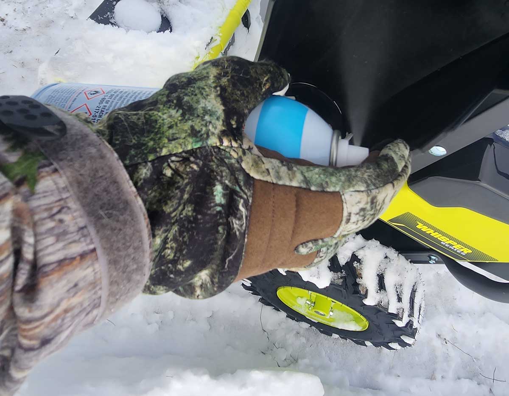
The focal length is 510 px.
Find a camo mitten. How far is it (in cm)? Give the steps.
Pixel: (235, 182)
Edges: (97, 131), (367, 225)
Size in pixels = √((367 − 97)² + (225 − 131)²) = 286 px
True size ≈ 19.4 cm
Distance = focal length × true size / size in pixels = 510 × 19.4 / 286 = 34.6 cm
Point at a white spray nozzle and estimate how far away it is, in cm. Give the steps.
Pixel: (350, 154)
Edges: (336, 154), (369, 154)
Size in pixels = 369 − 336 = 33 px
True size ≈ 2.6 cm
Distance = focal length × true size / size in pixels = 510 × 2.6 / 33 = 40.2 cm
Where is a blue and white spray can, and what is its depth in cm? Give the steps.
Pixel: (261, 124)
Edges: (37, 91), (368, 151)
Size in pixels = √((368 − 37)² + (151 − 91)²) = 336 px
True size ≈ 26.7 cm
Distance = focal length × true size / size in pixels = 510 × 26.7 / 336 = 40.5 cm
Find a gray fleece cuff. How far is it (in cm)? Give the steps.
Pixel: (104, 210)
Edges: (62, 111), (135, 296)
Size in pixels = √((135 − 62)² + (296 − 111)²) = 199 px
True size ≈ 10.9 cm
Distance = focal length × true size / size in pixels = 510 × 10.9 / 199 = 27.9 cm
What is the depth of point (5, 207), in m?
0.242
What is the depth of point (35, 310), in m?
0.253
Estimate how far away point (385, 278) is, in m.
0.547
